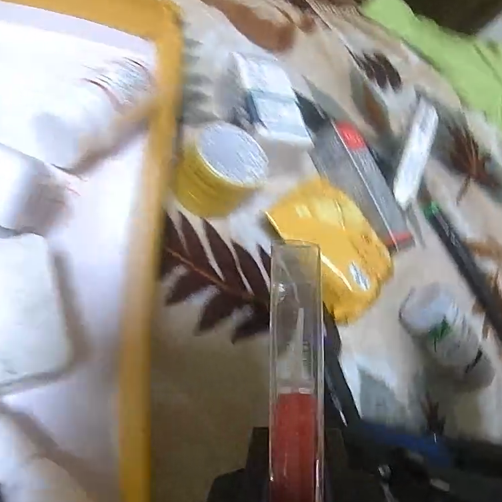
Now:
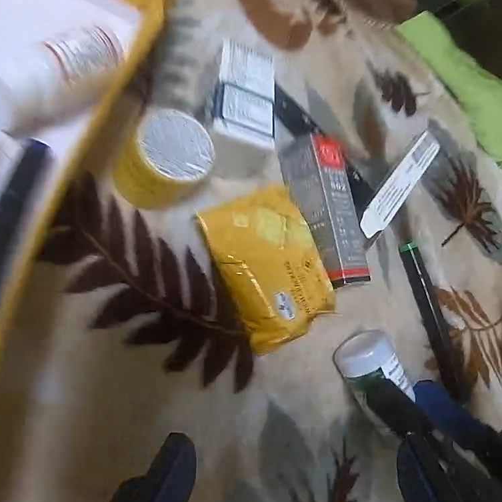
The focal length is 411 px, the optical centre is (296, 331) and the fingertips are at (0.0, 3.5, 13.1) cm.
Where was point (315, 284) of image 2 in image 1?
[377, 254]
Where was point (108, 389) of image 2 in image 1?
[226, 384]
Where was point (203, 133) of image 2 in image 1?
[249, 138]
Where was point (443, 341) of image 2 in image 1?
[481, 286]
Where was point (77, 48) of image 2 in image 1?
[119, 79]
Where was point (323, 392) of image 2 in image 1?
[399, 350]
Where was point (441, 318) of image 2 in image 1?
[475, 266]
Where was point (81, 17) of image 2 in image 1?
[101, 53]
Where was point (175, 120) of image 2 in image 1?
[222, 131]
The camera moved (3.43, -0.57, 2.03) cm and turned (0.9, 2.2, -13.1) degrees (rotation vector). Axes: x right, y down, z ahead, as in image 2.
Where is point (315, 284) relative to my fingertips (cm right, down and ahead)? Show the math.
In image 1: (377, 254)
Lens distortion: small
Without the rotation = (377, 254) rotated by (-0.9, -2.2, 13.1) degrees = (375, 280)
Parallax in x = 375 − 315 = 60 px
Pixels from centre = 375 − 296 = 79 px
Depth = (focal length × move right − pixels from centre × move ahead) ÷ parallax = (411 × 3.43 − 79 × 2.03) ÷ 60 = (1409.73 − 160.37) ÷ 60 = 1249.36 ÷ 60 = 20.8 cm
Right of the camera = (x − centre x) × depth ÷ focal length = (315 − 296) × 20.8 ÷ 411 = 1.0 cm
Down from the camera = (y − centre y) × depth ÷ focal length = (284 − 331) × 20.8 ÷ 411 = -2.4 cm
From the fingertips = (right, down, depth) − fingertips = (1.0, -2.4, 20.8) − (0.0, 3.5, 13.1) = (1.0, -5.9, 7.7) cm
If I closed now, would that point be between the fingertips? no
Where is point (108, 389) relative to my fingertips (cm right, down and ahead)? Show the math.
In image 1: (226, 384)
Lens distortion: too large to triangulate
Depth ≈ 15.2 cm
Right of the camera ≈ -7.6 cm
Down from the camera ≈ 2.3 cm
From the fingertips = (right, down, depth) − fingertips = (-7.6, 2.3, 15.2) − (0.0, 3.5, 13.1) = (-7.6, -1.2, 2.1) cm
If I closed now, would that point be between the fingertips? no
